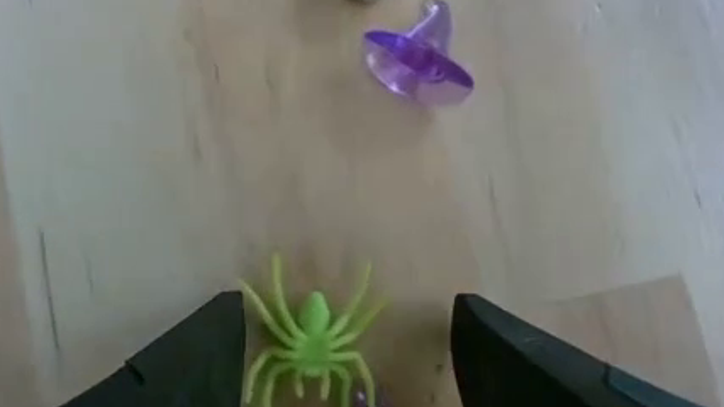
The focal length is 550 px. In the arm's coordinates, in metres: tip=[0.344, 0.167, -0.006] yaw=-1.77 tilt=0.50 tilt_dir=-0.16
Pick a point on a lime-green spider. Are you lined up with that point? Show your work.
Lime-green spider: pixel (312, 346)
Where the gripper would land: (361, 326)
Gap right in the image ≈ -0.009 m
Gap up in the image ≈ -0.004 m
Image right, in the arm's axes = (cos(yaw), sin(yaw)) = (cos(-1.77), sin(-1.77)) = (-0.198, -0.980)
Image up, in the arm's axes = (-sin(yaw), cos(yaw)) = (0.980, -0.198)
Move = gap right × image right + gap up × image up = -0.009 × (-0.198, -0.980) + (-0.004) × (0.980, -0.198) = (-0.002, 0.010) m
Goal = tip + move = (0.344, 0.167) + (-0.002, 0.010) = (0.342, 0.177) m
Distance to move = √((-0.002)² + 0.010²) = 0.010 m
Lined up (within 0.02 m)? 0.010 < 0.02, so yes
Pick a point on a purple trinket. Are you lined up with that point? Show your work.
Purple trinket: pixel (417, 63)
Where the gripper would land: (361, 326)
Gap right in the image ≈ 0.012 m
Gap up in the image ≈ 0.055 m
Image right, in the arm's axes = (cos(yaw), sin(yaw)) = (cos(-1.77), sin(-1.77)) = (-0.198, -0.980)
Image up, in the arm's axes = (-sin(yaw), cos(yaw)) = (0.980, -0.198)
Move = gap right × image right + gap up × image up = 0.012 × (-0.198, -0.980) + 0.055 × (0.980, -0.198) = (0.052, -0.023) m
Goal = tip + move = (0.344, 0.167) + (0.052, -0.023) = (0.396, 0.144) m
Distance to move = √(0.052² + (-0.023)²) = 0.057 m
Lined up (within 0.02 m)? 0.057 ≥ 0.02, so no
